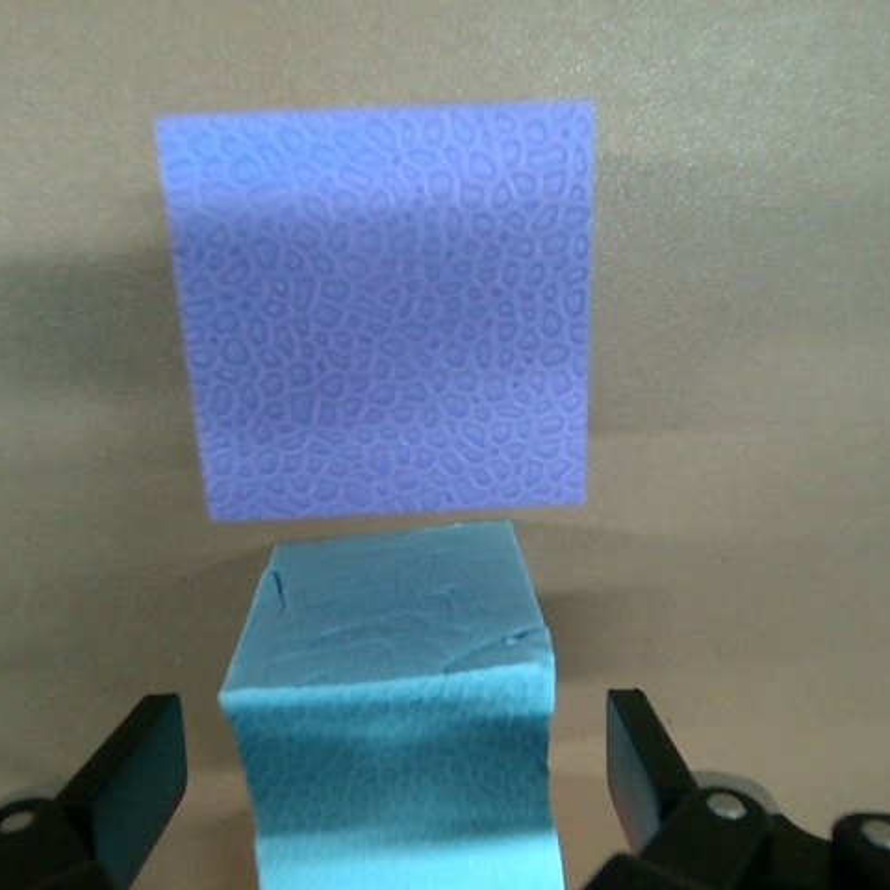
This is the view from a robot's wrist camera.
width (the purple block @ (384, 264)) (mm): 94
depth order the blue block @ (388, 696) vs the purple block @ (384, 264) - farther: purple block
